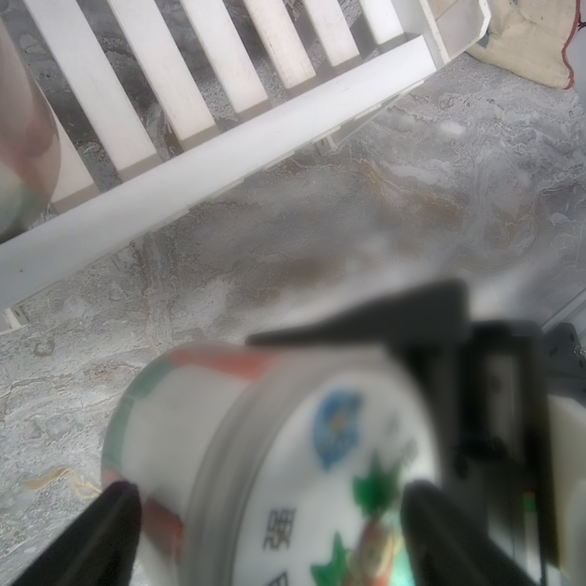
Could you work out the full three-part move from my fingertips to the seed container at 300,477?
Right 0.3 in, up 0.6 in and back 0.2 in
